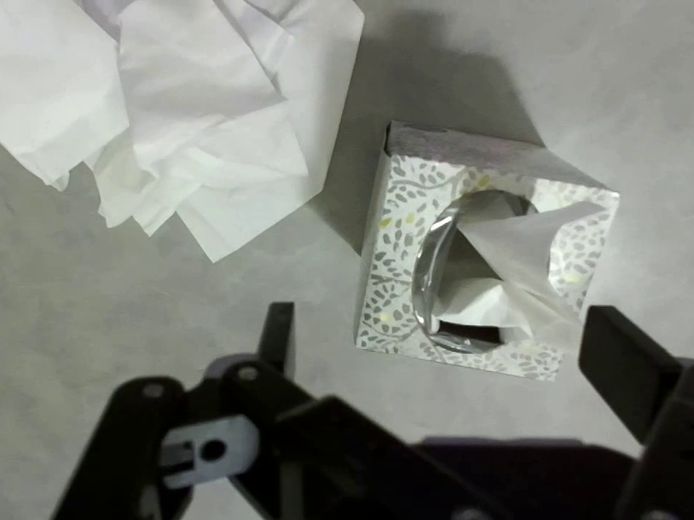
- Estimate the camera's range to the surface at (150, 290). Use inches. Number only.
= 18.0
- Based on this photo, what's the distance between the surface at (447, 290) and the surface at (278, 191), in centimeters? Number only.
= 17.8
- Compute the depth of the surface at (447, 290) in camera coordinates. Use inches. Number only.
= 11.2
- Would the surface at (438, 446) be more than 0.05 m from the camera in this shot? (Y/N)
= Y
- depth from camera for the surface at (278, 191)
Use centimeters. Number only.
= 41.0
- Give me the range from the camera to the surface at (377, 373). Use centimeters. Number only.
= 47.1
